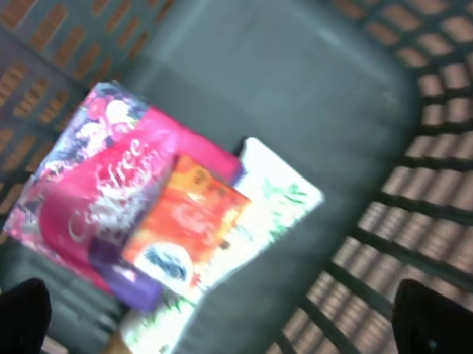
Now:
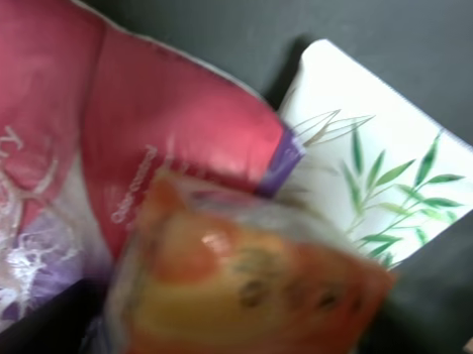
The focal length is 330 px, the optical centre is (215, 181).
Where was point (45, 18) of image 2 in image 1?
[167, 119]
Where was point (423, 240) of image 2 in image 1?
[293, 217]
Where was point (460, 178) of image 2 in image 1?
[307, 194]
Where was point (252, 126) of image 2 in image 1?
[229, 161]
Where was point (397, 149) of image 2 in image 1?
[282, 180]
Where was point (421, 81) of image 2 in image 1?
[293, 159]
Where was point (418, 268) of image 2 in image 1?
[300, 248]
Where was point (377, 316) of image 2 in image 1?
on the gripper
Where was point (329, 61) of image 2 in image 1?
[256, 145]
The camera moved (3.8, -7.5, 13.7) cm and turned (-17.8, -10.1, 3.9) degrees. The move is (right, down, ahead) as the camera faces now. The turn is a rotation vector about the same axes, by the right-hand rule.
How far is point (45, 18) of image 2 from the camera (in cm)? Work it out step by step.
Match in image 1: (167, 119)
Lens distortion: small
With the camera's turn undone = (167, 119) rotated by (17.8, 10.1, -3.9) degrees = (216, 6)
Disparity in x = 216 - 45 = 171 px
Pixels from centre = 216 - 215 = 1 px
Depth = (focal length * move right - pixels from centre * move ahead) / disparity = (330 * 3.8 - 1 * 13.7) / 171 = (1254 - 13.7) / 171 = 1240.3 / 171 = 7.3 cm
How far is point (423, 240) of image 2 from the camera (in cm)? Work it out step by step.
Match in image 1: (293, 217)
Lens distortion: small
With the camera's turn undone = (293, 217) rotated by (17.8, 10.1, -3.9) degrees = (359, 104)
Disparity in y = 104 - 240 = -136 px
Pixels from centre = 104 - 181 = -77 px
Depth = (focal length * move down - pixels from centre * move ahead) / disparity = (330 * (-7.5) - (-77) * 13.7) / (-136) = (-2475 - (-1054.9)) / (-136) = -1420.1 / (-136) = 10.4 cm
